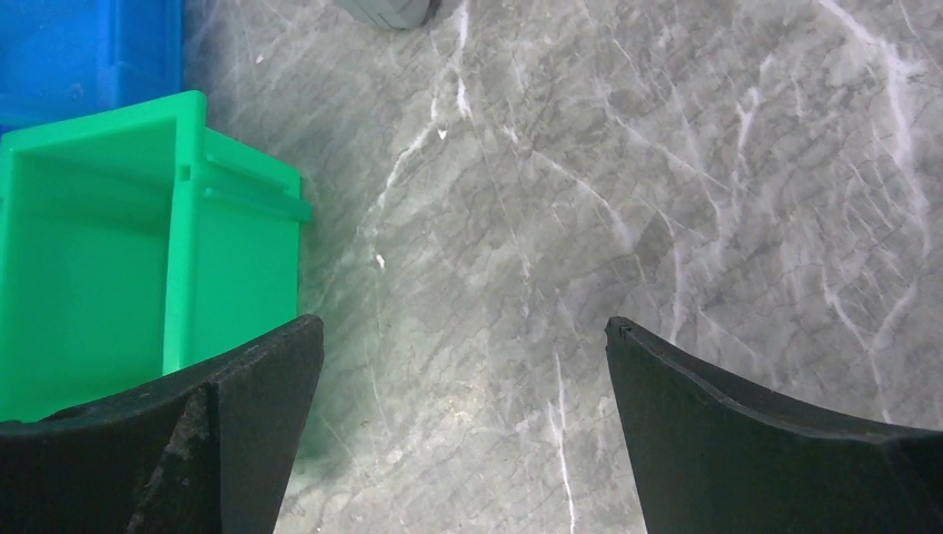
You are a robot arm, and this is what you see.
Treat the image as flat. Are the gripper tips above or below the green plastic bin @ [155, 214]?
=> Below.
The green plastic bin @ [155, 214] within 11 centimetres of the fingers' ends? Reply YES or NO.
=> NO.
